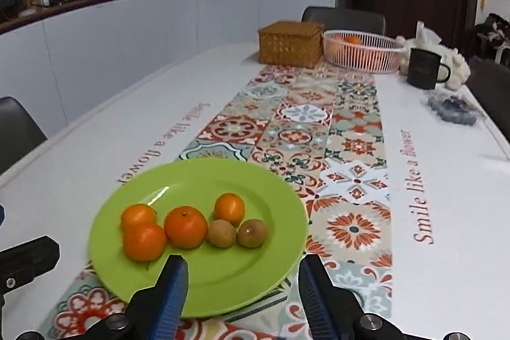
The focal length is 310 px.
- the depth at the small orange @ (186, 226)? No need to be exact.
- 11 inches
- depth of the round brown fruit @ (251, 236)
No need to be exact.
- 11 inches
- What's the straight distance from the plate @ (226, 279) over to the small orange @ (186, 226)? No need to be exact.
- 2 inches
